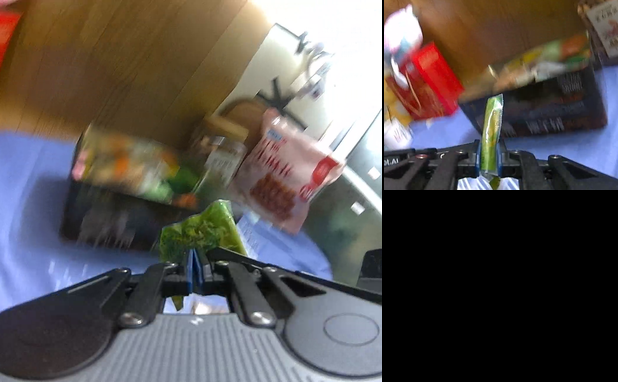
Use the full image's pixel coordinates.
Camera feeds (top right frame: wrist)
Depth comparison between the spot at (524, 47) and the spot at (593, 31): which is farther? the spot at (524, 47)
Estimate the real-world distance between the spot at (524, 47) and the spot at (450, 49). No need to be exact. approximately 221 mm
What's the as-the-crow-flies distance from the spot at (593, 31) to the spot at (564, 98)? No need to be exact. approximately 161 mm
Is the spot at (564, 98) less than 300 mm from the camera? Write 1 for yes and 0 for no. 1
